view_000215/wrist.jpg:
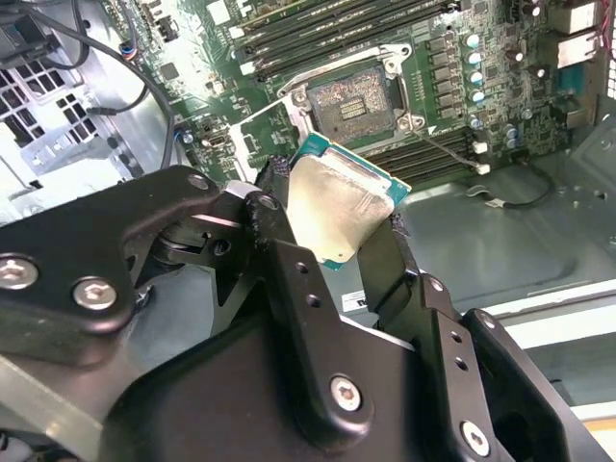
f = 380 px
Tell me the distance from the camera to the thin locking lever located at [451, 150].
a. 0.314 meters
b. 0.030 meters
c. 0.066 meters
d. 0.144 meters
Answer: a.
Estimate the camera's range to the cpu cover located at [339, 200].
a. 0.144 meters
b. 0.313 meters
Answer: a.
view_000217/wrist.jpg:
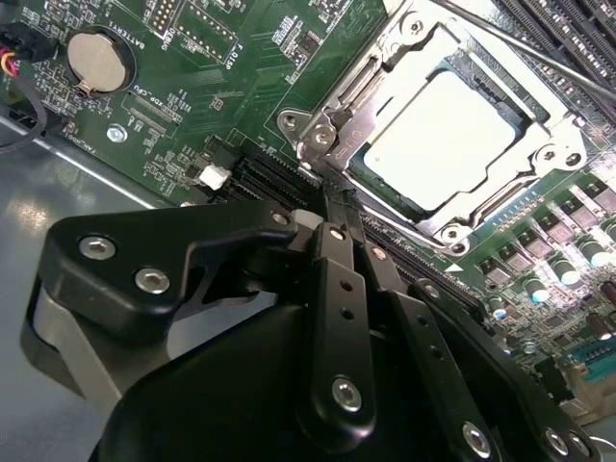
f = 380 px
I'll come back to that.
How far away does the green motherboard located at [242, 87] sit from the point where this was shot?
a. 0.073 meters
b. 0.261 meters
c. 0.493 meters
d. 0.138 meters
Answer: d.
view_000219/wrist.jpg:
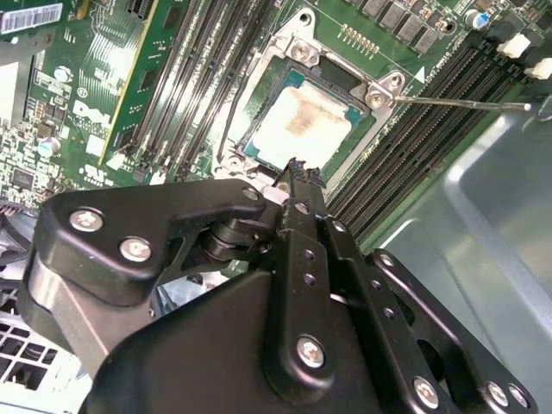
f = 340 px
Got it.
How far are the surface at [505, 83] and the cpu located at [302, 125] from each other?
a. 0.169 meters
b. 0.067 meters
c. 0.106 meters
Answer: c.
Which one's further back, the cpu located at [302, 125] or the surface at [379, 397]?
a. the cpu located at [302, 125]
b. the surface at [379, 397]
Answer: a.
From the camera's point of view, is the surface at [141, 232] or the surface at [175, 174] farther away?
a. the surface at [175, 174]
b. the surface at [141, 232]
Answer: a.
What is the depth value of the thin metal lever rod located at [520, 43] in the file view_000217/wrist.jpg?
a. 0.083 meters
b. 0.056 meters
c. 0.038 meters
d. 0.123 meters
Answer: d.
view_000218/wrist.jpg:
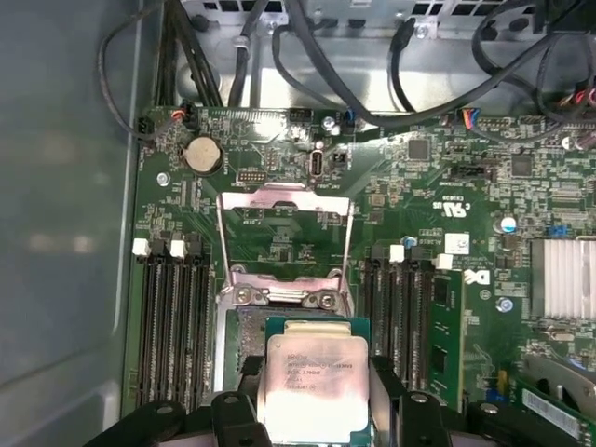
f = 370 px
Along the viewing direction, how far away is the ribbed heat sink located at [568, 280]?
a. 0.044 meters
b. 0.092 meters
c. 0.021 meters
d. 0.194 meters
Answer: d.
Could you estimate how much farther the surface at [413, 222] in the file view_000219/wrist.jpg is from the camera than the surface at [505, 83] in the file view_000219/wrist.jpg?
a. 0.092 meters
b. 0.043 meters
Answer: b.
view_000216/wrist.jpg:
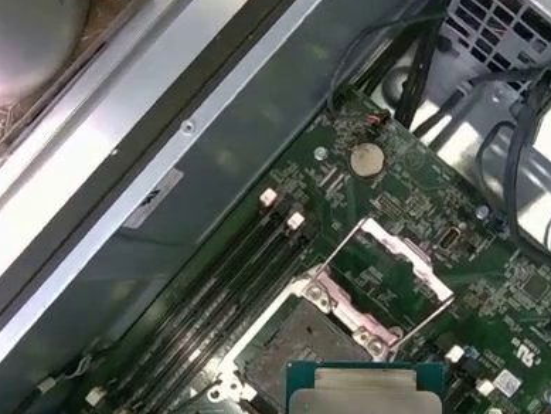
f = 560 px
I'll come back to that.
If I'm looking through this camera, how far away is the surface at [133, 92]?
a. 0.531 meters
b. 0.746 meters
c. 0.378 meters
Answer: c.
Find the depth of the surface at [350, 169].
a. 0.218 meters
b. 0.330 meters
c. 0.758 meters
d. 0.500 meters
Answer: b.
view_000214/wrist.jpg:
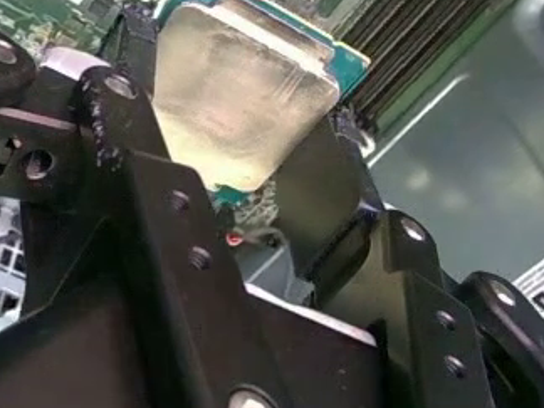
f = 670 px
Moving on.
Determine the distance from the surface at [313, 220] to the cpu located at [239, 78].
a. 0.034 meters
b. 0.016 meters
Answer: a.
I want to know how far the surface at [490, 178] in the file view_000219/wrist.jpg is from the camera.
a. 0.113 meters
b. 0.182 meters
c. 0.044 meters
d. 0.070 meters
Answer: b.
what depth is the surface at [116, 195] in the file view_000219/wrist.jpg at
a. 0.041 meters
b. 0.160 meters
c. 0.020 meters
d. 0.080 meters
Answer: d.
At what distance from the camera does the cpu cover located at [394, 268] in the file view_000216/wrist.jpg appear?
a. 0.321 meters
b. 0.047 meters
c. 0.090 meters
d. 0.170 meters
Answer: a.
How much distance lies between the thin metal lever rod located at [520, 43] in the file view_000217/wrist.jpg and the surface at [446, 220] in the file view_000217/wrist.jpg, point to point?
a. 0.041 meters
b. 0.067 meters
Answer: b.
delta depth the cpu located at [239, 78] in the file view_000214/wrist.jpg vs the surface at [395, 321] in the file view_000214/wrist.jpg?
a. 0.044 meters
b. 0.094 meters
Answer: a.
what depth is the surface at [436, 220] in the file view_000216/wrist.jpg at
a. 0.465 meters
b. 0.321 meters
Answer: b.
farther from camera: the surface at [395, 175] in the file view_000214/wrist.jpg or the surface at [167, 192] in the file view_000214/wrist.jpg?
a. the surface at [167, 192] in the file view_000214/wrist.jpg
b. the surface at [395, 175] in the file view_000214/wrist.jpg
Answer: b.
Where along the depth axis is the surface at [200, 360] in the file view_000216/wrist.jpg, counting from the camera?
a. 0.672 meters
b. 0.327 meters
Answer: b.
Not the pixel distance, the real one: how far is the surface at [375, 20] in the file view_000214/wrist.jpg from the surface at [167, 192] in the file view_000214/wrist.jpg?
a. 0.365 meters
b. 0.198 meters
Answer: b.
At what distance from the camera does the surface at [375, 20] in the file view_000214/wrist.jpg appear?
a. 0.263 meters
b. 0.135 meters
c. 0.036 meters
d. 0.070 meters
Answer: a.
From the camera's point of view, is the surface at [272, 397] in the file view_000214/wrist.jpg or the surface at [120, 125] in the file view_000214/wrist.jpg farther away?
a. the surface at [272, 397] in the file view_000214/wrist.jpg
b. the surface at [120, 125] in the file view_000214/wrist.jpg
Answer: b.
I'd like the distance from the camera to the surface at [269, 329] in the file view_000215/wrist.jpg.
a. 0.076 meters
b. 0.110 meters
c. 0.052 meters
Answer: a.
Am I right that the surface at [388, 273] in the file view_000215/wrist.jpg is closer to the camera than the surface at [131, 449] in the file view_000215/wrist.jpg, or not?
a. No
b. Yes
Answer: a.
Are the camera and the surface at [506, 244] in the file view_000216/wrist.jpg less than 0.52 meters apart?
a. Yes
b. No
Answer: a.
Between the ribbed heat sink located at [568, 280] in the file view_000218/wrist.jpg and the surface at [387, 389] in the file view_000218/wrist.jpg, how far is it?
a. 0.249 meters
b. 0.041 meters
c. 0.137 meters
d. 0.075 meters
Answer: c.
